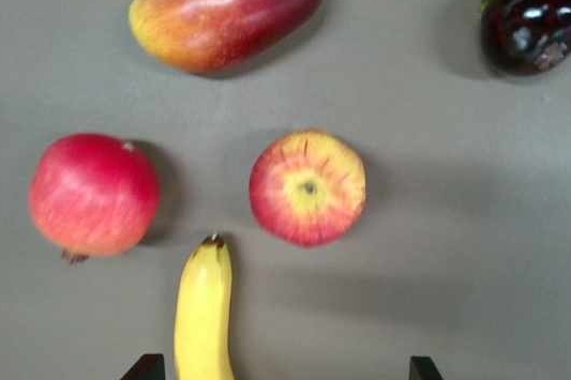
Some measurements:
Operator: Suppose I flip the picture like a mirror. Where does the pomegranate @ (93, 191) land relative to the apple @ (307, 193): left or right?
Robot: Right
Operator: Where would you grab the pomegranate @ (93, 191), its right or left side, to pull it out toward the nearest side edge of the image?
Robot: Left
